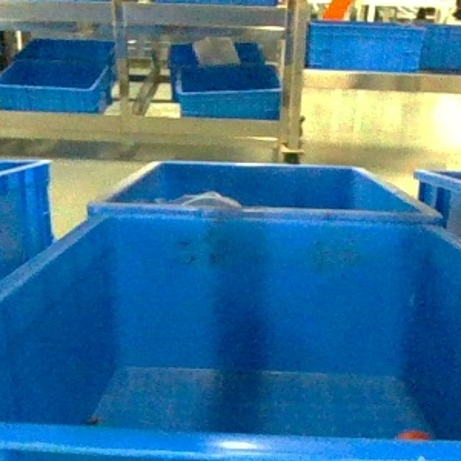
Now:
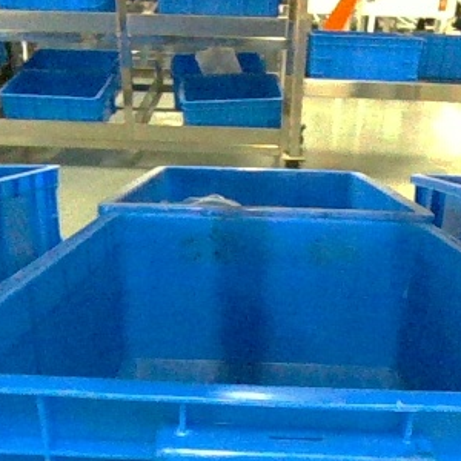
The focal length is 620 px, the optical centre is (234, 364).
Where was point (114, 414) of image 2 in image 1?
out of view
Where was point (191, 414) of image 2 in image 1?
out of view
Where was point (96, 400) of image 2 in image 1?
[67, 452]
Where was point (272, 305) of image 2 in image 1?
[272, 311]
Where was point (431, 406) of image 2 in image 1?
out of view
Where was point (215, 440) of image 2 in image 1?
out of view
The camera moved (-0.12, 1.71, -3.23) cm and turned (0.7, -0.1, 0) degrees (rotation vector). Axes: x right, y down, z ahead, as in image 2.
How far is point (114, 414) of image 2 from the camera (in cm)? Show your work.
Same point in image 1: out of view, so can't triangulate
Estimated depth ≈ 22.8 cm
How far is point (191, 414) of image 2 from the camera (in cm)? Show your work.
Same point in image 1: out of view, so can't triangulate
Estimated depth ≈ 22.5 cm
